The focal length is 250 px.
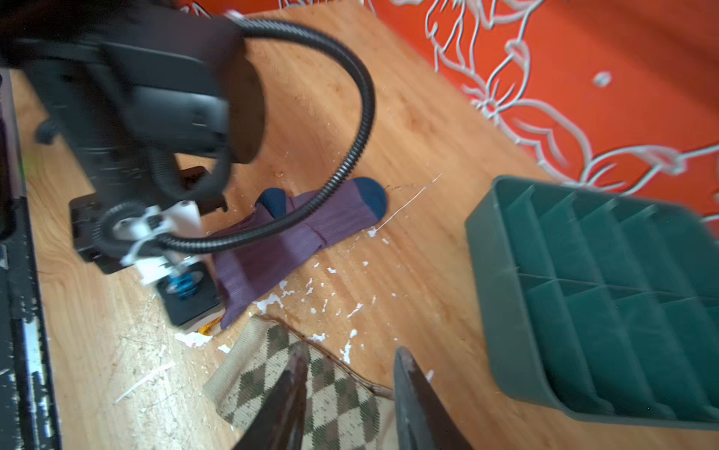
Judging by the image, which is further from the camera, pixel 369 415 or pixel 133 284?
pixel 133 284

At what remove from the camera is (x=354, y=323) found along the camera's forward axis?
290 mm

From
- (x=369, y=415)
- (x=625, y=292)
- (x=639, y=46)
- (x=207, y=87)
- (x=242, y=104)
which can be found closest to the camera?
(x=207, y=87)

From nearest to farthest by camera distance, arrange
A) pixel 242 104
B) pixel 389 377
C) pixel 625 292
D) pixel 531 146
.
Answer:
pixel 242 104 < pixel 389 377 < pixel 625 292 < pixel 531 146

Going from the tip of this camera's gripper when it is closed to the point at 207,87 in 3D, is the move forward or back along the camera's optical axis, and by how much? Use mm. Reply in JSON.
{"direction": "forward", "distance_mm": 33}

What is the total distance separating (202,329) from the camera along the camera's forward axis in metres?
0.25

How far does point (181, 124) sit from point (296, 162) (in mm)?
255

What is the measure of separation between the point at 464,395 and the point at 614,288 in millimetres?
209

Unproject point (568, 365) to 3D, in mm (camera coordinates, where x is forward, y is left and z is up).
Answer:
(249, -215, -136)

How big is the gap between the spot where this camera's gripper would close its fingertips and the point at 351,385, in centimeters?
19.1

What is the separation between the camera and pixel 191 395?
237 mm

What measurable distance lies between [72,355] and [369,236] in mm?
324

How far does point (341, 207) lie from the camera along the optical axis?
1.147 ft

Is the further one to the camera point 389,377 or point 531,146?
point 531,146

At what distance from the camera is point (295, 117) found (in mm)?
436

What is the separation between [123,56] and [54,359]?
0.28 meters

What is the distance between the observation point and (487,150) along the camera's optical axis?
0.47 metres

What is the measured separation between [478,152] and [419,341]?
33.8 centimetres

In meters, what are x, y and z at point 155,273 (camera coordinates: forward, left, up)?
(0.162, 0.125, -0.034)

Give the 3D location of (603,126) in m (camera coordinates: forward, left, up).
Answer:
(0.405, -0.407, 0.137)

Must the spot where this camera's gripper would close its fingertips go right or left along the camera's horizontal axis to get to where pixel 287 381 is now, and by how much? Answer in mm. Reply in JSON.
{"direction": "left", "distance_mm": 18}

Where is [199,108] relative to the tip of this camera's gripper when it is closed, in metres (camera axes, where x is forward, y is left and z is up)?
(0.039, 0.079, 0.104)

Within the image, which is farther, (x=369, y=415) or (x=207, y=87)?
(x=369, y=415)

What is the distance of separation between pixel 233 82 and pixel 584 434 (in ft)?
1.46

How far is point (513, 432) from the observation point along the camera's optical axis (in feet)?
0.86

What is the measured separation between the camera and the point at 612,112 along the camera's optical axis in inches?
15.39

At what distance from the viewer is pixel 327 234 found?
13.04 inches
